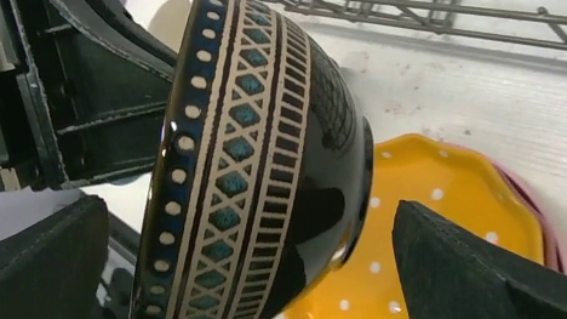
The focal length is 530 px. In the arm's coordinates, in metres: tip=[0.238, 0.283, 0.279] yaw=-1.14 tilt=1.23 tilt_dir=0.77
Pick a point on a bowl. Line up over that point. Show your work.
Bowl: at (265, 160)
Spot straight below the gripper: (538, 237)
Offset right in the image ≈ 0.021 m (measured in the arm's xy plane; from this camera angle, the point appears left of the landing spot)
Offset up in the image ≈ 0.008 m
Image right, in the arm's axes = (cos(yaw), sin(yaw)) = (cos(-1.14), sin(-1.14)) = (0.418, -0.909)
Image up, in the arm's axes = (-sin(yaw), cos(yaw)) = (0.909, 0.418)
Move = offset right × image right + offset up × image up = 0.021 × (0.418, -0.909) + 0.008 × (0.909, 0.418) = (0.016, -0.016) m
Target = tip + move = (0.238, 0.283) + (0.016, -0.016) = (0.254, 0.267) m
Distance to move = √(0.016² + (-0.016)²) = 0.023 m
Lined up already (within 0.02 m)? 0.023 ≥ 0.02, so no
